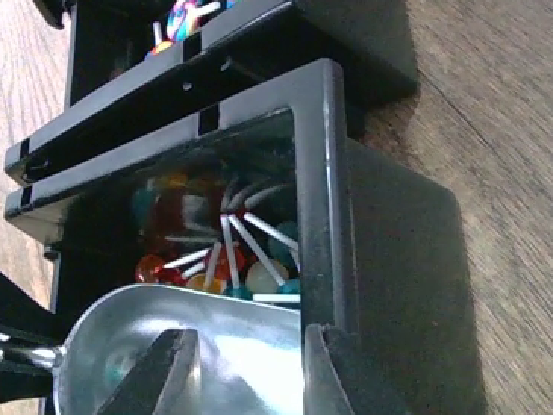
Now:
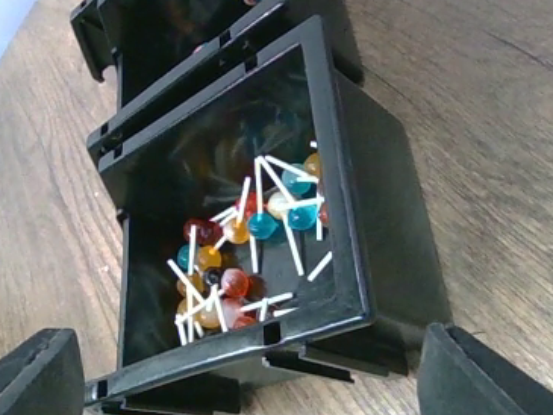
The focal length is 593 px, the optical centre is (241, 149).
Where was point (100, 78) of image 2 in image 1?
[58, 23]
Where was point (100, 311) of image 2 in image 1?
hidden
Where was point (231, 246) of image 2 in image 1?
hidden
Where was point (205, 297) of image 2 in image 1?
hidden
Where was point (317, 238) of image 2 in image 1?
hidden
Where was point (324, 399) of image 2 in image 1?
out of view
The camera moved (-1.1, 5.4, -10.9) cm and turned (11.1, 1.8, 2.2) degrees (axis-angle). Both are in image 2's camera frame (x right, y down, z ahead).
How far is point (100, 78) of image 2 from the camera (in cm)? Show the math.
Same point in image 1: (58, 23)
Lens distortion: small
Without the rotation = (58, 23) rotated by (-11.1, -1.8, -2.2) degrees = (39, 146)
Disparity in y = 146 - 78 = 68 px
Pixels from centre = 146 - 149 = -3 px
Depth = (focal length · move down - pixels from centre · move ahead) / disparity = (593 · 5.4 - (-3) · (-10.9)) / 68 = (3202.2 - 32.7) / 68 = 3169.5 / 68 = 46.6 cm
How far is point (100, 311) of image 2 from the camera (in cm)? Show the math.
Same point in image 1: hidden, so can't triangulate
Estimated depth ≈ 39.3 cm
